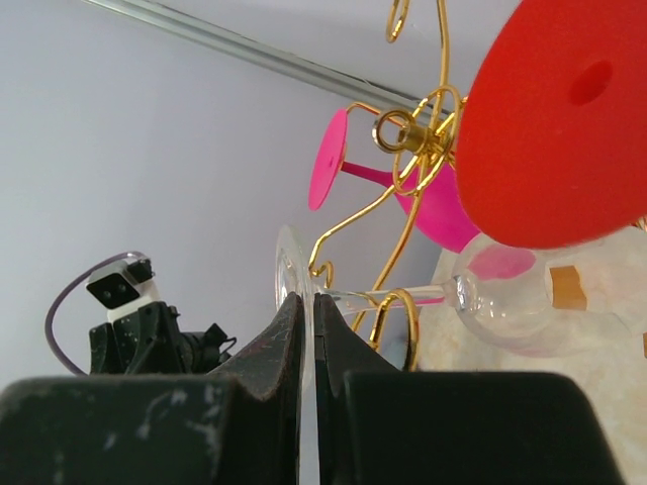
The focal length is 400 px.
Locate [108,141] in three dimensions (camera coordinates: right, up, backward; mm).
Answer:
(-372, 180, -681)

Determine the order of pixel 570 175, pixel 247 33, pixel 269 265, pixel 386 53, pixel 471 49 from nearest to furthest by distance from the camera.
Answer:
pixel 570 175, pixel 471 49, pixel 386 53, pixel 247 33, pixel 269 265

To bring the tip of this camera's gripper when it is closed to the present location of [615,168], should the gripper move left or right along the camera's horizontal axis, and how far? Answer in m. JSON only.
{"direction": "right", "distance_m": 0.057}

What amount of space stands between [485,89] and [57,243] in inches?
30.92

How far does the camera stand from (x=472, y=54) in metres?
0.496

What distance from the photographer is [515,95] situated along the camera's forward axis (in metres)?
0.103

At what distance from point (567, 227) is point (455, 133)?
0.116 m

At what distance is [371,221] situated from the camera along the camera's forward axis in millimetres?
799

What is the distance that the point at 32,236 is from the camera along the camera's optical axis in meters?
0.691

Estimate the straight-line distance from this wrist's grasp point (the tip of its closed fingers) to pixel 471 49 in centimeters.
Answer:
46.2

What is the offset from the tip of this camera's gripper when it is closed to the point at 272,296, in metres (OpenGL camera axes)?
(-0.098, -0.081, -0.645)

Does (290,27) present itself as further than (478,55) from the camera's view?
Yes

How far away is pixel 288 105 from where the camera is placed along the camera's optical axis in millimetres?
723

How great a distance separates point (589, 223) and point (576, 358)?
44.6 centimetres

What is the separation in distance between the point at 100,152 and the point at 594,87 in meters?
0.758

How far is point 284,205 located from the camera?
759 millimetres

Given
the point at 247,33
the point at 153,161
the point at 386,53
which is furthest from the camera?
the point at 153,161

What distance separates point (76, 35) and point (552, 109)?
0.782 m

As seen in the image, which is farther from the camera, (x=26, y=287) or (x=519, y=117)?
(x=26, y=287)

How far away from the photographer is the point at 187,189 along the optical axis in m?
0.720

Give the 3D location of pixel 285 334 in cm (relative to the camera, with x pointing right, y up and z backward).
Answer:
(-1.0, -2.2, -10.0)

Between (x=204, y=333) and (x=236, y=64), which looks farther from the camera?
(x=236, y=64)

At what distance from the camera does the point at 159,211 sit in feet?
2.359

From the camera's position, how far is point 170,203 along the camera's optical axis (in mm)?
720

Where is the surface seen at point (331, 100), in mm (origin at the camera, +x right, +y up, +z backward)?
(14, 270, -735)

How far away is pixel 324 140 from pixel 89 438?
0.292 metres

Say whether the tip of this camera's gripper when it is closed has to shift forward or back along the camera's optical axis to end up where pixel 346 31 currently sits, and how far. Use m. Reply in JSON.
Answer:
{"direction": "forward", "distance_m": 0.392}
